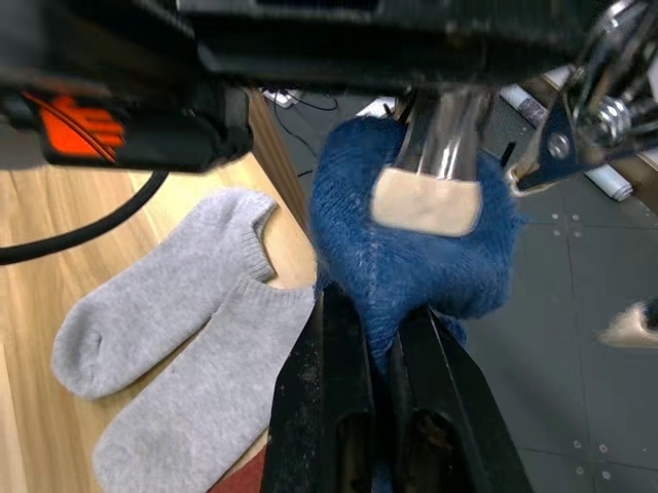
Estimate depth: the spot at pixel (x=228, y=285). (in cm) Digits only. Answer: 28.9
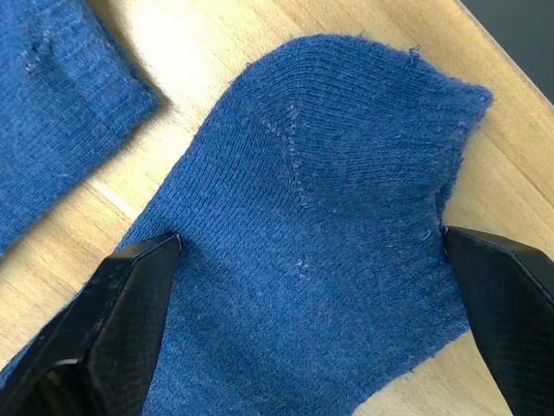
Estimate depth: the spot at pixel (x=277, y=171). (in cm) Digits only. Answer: 9.7
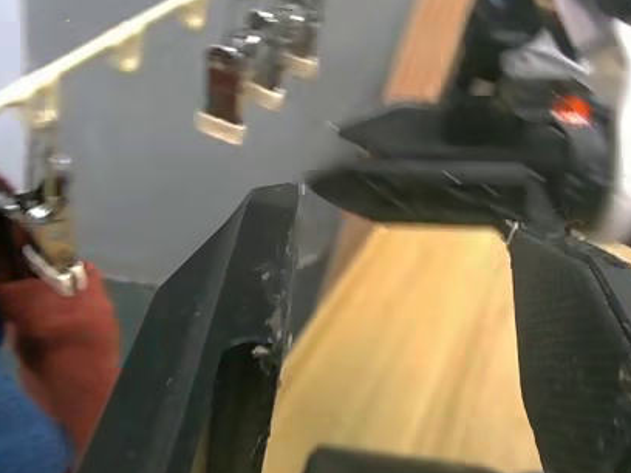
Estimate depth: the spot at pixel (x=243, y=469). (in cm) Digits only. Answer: 7.2
